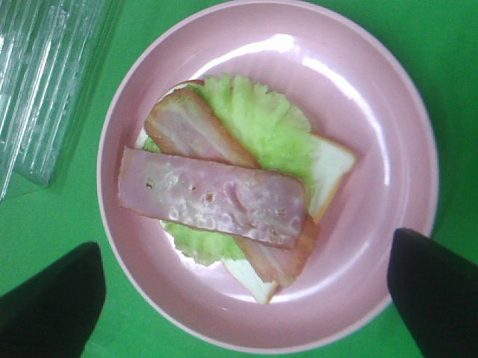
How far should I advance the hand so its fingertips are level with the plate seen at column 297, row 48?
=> 14.0 cm along the approach axis.
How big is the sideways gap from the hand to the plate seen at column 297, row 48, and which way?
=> Roughly 3.9 cm right for the plate seen at column 297, row 48.
